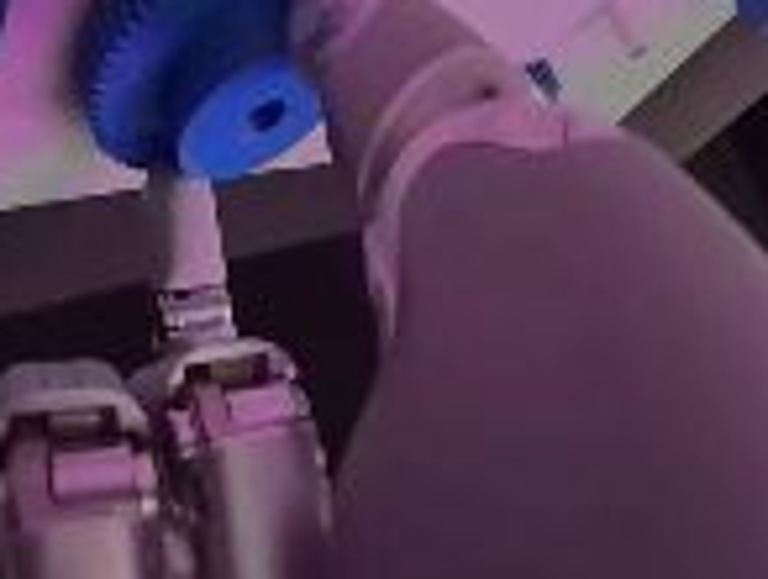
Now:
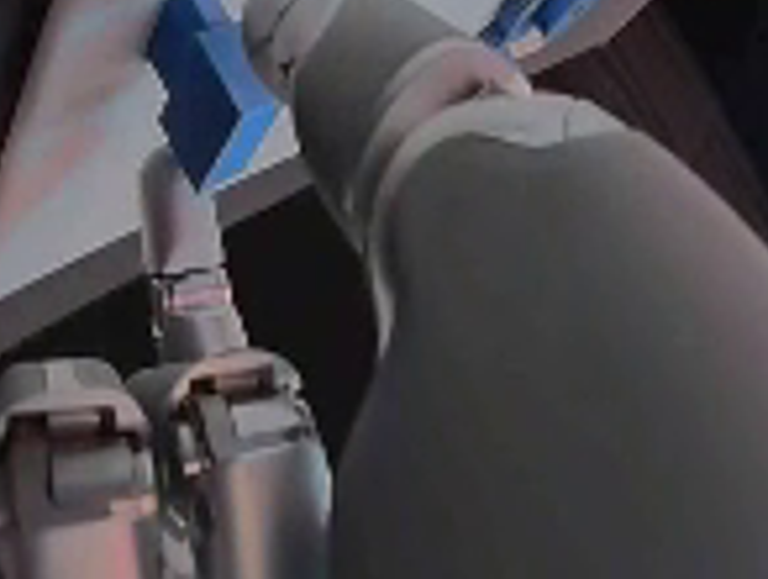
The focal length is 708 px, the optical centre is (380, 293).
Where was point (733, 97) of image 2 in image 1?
out of view
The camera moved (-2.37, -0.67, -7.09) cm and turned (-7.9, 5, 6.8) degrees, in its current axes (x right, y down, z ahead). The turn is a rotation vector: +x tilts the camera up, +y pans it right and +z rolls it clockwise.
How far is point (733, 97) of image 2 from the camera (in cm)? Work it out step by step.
Same point in image 1: out of view, so can't triangulate
Depth ≈ 259.8 cm
